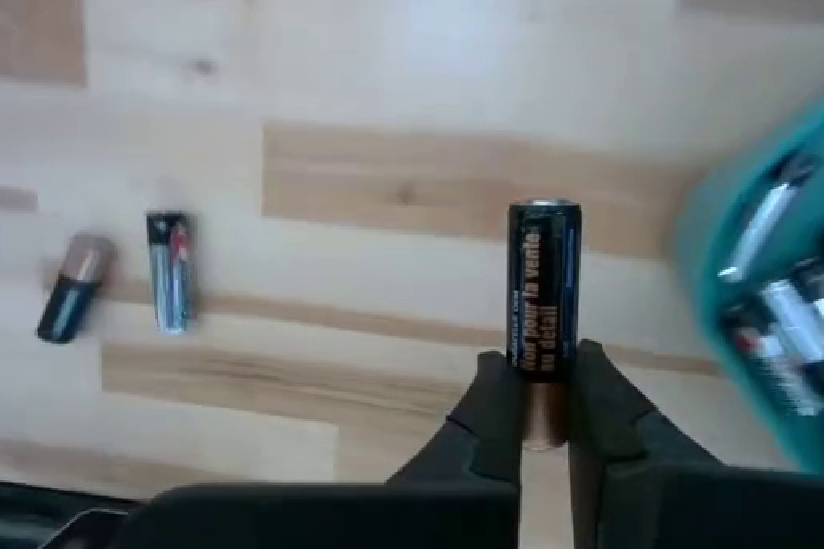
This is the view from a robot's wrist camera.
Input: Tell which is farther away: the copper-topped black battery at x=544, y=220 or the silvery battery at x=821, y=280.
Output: The silvery battery is farther.
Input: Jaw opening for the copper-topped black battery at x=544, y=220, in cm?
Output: Close to 1.2cm.
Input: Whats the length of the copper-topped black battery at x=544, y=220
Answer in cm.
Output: Estimated 4.1cm.
